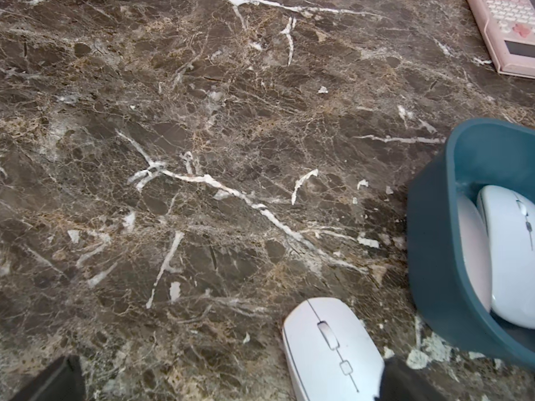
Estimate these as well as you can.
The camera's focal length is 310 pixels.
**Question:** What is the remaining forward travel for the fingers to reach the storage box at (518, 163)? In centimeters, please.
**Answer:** 18.2 centimeters

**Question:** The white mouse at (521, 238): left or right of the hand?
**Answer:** right

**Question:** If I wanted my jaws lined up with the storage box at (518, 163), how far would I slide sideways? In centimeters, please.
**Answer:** 24.3 centimeters right

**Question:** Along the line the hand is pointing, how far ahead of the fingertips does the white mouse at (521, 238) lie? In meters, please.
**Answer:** 0.139 meters

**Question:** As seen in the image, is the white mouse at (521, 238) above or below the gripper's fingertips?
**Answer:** above

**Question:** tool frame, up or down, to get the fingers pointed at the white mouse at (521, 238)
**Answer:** down

